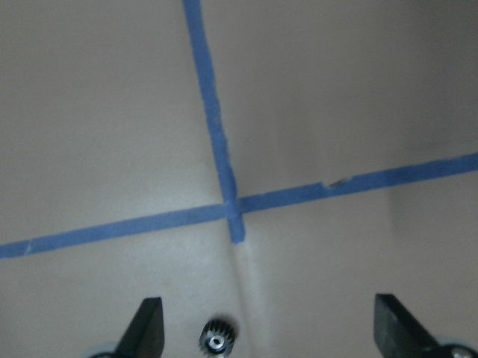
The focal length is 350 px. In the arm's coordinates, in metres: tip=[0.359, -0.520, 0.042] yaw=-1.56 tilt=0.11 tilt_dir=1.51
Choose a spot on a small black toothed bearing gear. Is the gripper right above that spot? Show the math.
Small black toothed bearing gear: pixel (218, 335)
Going straight down, the gripper lands at: (269, 263)
Offset right in the image: about -0.034 m
Offset up in the image: about -0.049 m
Image right, in the arm's axes = (cos(yaw), sin(yaw)) = (cos(-1.56), sin(-1.56)) = (0.011, -1.000)
Image up, in the arm's axes = (-sin(yaw), cos(yaw)) = (1.000, 0.011)
Move = offset right * image right + offset up * image up = -0.034 * (0.011, -1.000) + (-0.049) * (1.000, 0.011) = (-0.049, 0.033) m
Goal = tip + move = (0.359, -0.520) + (-0.049, 0.033) = (0.310, -0.487) m
Distance to move = sqrt((-0.049)^2 + 0.033^2) = 0.059 m
Lined up (within 0.02 m)? 0.059 >= 0.02, so no
